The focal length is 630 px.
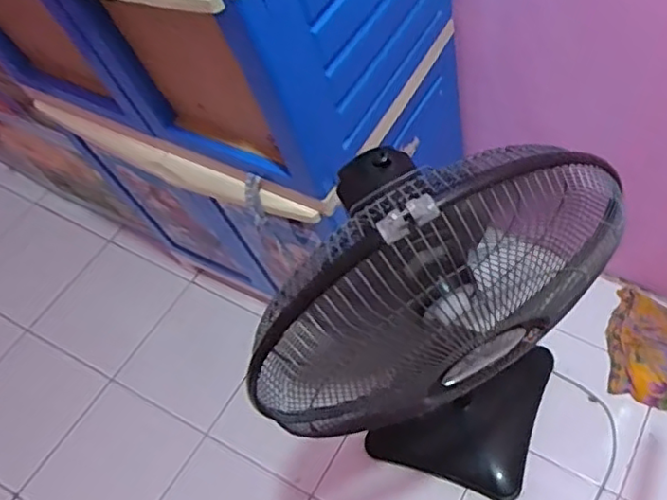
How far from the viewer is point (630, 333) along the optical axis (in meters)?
1.428

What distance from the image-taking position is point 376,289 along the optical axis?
0.501 metres

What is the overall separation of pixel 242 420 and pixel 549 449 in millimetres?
715

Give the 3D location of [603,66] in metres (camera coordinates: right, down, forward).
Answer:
(0.516, -0.354, 1.119)

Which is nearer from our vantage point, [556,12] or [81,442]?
[556,12]

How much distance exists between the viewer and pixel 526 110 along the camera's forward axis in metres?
1.274

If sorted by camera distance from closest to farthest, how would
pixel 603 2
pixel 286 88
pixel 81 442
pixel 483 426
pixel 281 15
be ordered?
pixel 281 15
pixel 286 88
pixel 603 2
pixel 483 426
pixel 81 442

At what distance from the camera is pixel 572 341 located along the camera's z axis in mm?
1437

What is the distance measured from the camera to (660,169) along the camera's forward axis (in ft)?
3.885

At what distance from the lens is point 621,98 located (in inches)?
44.90

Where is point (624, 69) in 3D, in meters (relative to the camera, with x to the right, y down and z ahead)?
(0.550, -0.344, 1.095)

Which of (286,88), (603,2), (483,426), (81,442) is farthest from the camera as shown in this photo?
(81,442)

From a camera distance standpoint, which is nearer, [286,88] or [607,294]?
[286,88]

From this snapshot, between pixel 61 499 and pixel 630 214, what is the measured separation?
1.454 m

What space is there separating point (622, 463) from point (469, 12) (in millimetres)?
1013

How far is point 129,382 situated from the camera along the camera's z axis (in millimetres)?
1763

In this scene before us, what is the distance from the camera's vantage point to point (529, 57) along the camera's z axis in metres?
1.179

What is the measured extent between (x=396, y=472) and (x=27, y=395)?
98.0 centimetres

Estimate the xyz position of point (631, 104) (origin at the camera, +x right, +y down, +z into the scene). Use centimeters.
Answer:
(58.1, -28.6, 113.2)

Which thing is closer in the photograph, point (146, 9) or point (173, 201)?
point (146, 9)

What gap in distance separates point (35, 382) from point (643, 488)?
1516 millimetres

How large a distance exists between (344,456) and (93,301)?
2.778 ft

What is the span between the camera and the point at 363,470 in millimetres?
1442
